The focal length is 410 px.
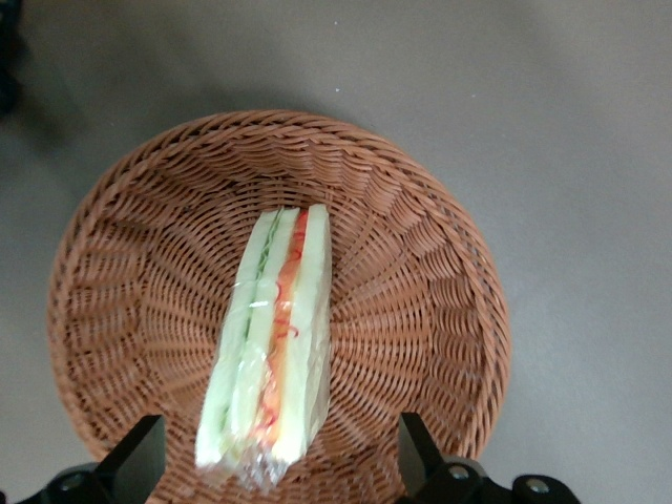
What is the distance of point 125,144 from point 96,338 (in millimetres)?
136

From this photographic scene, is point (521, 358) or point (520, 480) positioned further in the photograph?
point (521, 358)

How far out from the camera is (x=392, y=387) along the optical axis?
29.3 cm

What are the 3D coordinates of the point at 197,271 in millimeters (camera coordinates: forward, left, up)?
(280, 97, -10)

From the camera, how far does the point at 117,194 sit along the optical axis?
0.242m

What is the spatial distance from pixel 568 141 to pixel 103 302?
0.328 metres

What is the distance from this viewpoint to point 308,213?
251mm

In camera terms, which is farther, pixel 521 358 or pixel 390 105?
pixel 521 358

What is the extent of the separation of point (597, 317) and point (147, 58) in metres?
0.368

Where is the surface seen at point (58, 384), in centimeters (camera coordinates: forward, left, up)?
(25.5, 17.7, -8.0)

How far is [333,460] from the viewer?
297 mm

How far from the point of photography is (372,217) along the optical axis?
278 millimetres

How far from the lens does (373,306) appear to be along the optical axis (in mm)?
284

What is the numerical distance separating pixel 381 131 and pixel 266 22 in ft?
0.350

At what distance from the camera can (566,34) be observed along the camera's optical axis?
0.871 feet

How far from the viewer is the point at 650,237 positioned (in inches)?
11.10

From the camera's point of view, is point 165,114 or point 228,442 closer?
point 228,442
